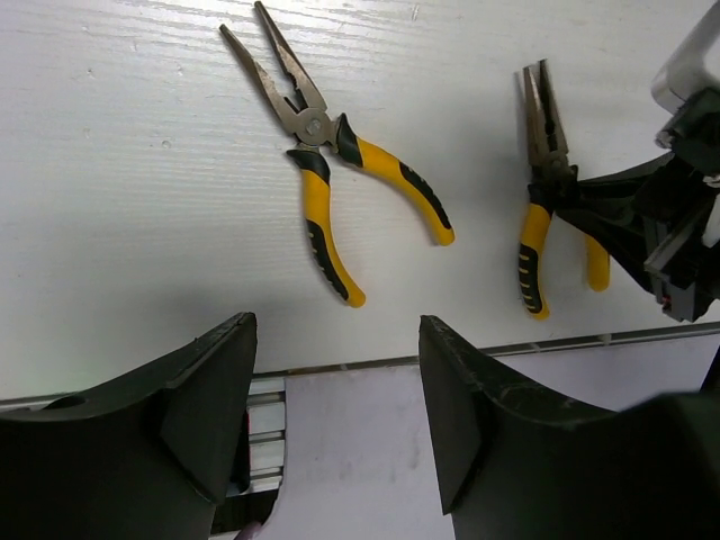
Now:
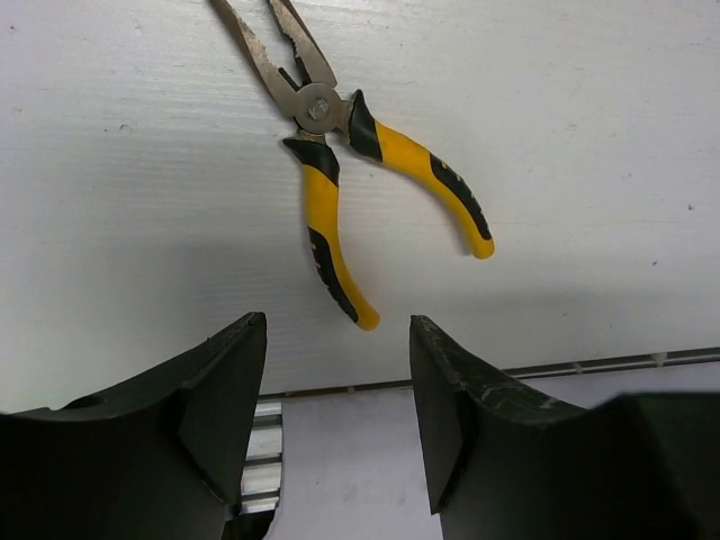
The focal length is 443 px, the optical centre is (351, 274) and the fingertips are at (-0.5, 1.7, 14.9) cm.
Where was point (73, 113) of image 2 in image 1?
[128, 132]
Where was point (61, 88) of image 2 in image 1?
[120, 113]
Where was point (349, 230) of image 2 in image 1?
[339, 225]
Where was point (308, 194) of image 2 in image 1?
[306, 192]
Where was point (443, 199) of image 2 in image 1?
[412, 197]
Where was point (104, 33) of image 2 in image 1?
[155, 74]
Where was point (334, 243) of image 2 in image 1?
[328, 233]
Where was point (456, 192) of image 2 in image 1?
[421, 190]
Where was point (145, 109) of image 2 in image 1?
[182, 129]
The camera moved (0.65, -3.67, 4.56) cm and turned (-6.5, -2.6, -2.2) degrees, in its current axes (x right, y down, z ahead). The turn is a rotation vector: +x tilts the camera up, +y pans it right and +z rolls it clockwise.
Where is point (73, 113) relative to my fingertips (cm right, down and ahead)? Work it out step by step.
Match in image 1: (128, 132)
Lens distortion: small
Without the rotation = (128, 132) rotated by (6.5, 2.6, 2.2) degrees = (150, 70)
Disparity in x = 150 − 73 = 77 px
Pixels from centre = 150 − 351 = -201 px
Depth = (focal length × move right − pixels from centre × move ahead) / disparity = (443 × 0.65 − (-201) × 4.56) / 77 = (287.95 − (-916.56)) / 77 = 1204.51 / 77 = 15.6 cm
Right of the camera ≈ -9.9 cm
Down from the camera ≈ -5.8 cm
From the fingertips = (right, down, depth) − fingertips = (-9.9, -5.8, 15.6) − (-0.5, 1.7, 14.9) = (-9.4, -7.5, 0.7) cm
Would the fingertips close on that exact spot? no
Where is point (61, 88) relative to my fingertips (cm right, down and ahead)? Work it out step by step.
Match in image 1: (120, 113)
Lens distortion: small
Without the rotation = (120, 113) rotated by (6.5, 2.6, 2.2) degrees = (142, 49)
Disparity in x = 142 − 61 = 81 px
Pixels from centre = 142 − 351 = -209 px
Depth = (focal length × move right − pixels from centre × move ahead) / disparity = (443 × 0.65 − (-209) × 4.56) / 81 = (287.95 − (-953.04)) / 81 = 1240.99 / 81 = 15.3 cm
Right of the camera ≈ -10.2 cm
Down from the camera ≈ -6.5 cm
From the fingertips = (right, down, depth) − fingertips = (-10.2, -6.5, 15.3) − (-0.5, 1.7, 14.9) = (-9.7, -8.2, 0.4) cm
Would the fingertips close on that exact spot? no
